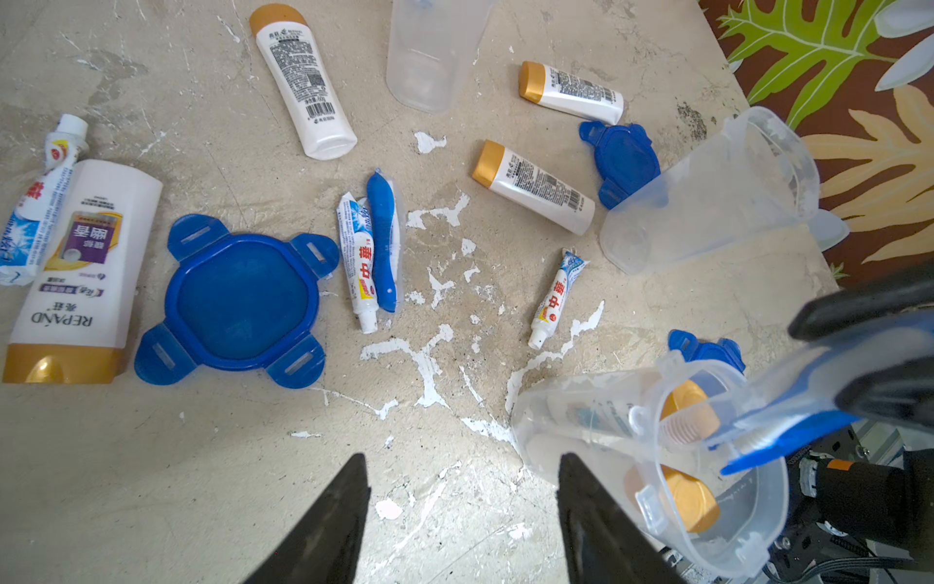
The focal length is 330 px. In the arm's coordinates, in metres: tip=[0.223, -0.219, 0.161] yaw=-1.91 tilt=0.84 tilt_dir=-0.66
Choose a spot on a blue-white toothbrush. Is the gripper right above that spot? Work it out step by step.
Blue-white toothbrush: pixel (787, 435)
Going straight down, the gripper lands at: (392, 433)
Error right in the picture ~ 0.118 m
Error up in the picture ~ 0.008 m
Picture right, in the arm's axes = (cos(yaw), sin(yaw)) = (cos(-1.91), sin(-1.91)) = (-0.333, -0.943)
Picture up, in the arm's axes = (-sin(yaw), cos(yaw)) = (0.943, -0.333)
Move = error right * picture right + error up * picture up = 0.118 * (-0.333, -0.943) + 0.008 * (0.943, -0.333) = (-0.032, -0.114) m
Goal = tip + move = (0.223, -0.219) + (-0.032, -0.114) = (0.191, -0.333) m
Distance to move = sqrt((-0.032)**2 + (-0.114)**2) = 0.118 m
Lined up (within 0.02 m)? 0.118 >= 0.02, so no
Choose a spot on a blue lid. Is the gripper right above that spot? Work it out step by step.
Blue lid: pixel (242, 299)
Going straight down, the gripper lands at: (392, 433)
Error right in the picture ~ -0.104 m
Error up in the picture ~ 0.079 m
Picture right, in the arm's axes = (cos(yaw), sin(yaw)) = (cos(-1.91), sin(-1.91)) = (-0.333, -0.943)
Picture up, in the arm's axes = (-sin(yaw), cos(yaw)) = (0.943, -0.333)
Move = error right * picture right + error up * picture up = -0.104 * (-0.333, -0.943) + 0.079 * (0.943, -0.333) = (0.109, 0.072) m
Goal = tip + move = (0.223, -0.219) + (0.109, 0.072) = (0.332, -0.147) m
Distance to move = sqrt(0.109**2 + 0.072**2) = 0.131 m
Lined up (within 0.02 m)? 0.131 >= 0.02, so no
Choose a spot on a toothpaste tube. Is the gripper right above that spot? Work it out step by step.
Toothpaste tube: pixel (361, 263)
Going straight down, the gripper lands at: (392, 433)
Error right in the picture ~ -0.032 m
Error up in the picture ~ 0.108 m
Picture right, in the arm's axes = (cos(yaw), sin(yaw)) = (cos(-1.91), sin(-1.91)) = (-0.333, -0.943)
Picture up, in the arm's axes = (-sin(yaw), cos(yaw)) = (0.943, -0.333)
Move = error right * picture right + error up * picture up = -0.032 * (-0.333, -0.943) + 0.108 * (0.943, -0.333) = (0.112, -0.006) m
Goal = tip + move = (0.223, -0.219) + (0.112, -0.006) = (0.335, -0.225) m
Distance to move = sqrt(0.112**2 + (-0.006)**2) = 0.112 m
Lined up (within 0.02 m)? 0.112 >= 0.02, so no
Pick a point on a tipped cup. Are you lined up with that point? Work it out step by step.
Tipped cup: pixel (707, 192)
Going straight down, the gripper lands at: (392, 433)
Error right in the picture ~ 0.195 m
Error up in the picture ~ 0.151 m
Picture right, in the arm's axes = (cos(yaw), sin(yaw)) = (cos(-1.91), sin(-1.91)) = (-0.333, -0.943)
Picture up, in the arm's axes = (-sin(yaw), cos(yaw)) = (0.943, -0.333)
Move = error right * picture right + error up * picture up = 0.195 * (-0.333, -0.943) + 0.151 * (0.943, -0.333) = (0.077, -0.234) m
Goal = tip + move = (0.223, -0.219) + (0.077, -0.234) = (0.300, -0.453) m
Distance to move = sqrt(0.077**2 + (-0.234)**2) = 0.246 m
Lined up (within 0.02 m)? 0.246 >= 0.02, so no
